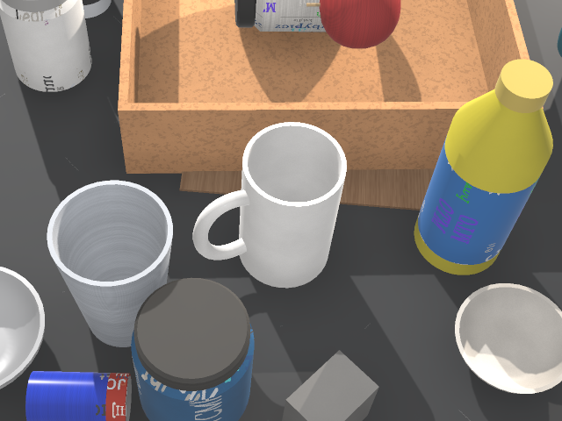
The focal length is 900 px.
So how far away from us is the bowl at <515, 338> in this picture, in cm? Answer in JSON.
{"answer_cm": 61.9}
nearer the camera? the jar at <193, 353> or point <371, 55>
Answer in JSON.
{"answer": "jar at <193, 353>"}
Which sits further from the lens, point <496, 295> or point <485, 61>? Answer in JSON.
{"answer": "point <485, 61>"}
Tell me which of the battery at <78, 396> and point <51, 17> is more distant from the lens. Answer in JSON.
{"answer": "point <51, 17>"}
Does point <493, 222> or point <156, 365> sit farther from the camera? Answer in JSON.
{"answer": "point <493, 222>"}
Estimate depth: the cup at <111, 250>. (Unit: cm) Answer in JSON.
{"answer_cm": 59.4}
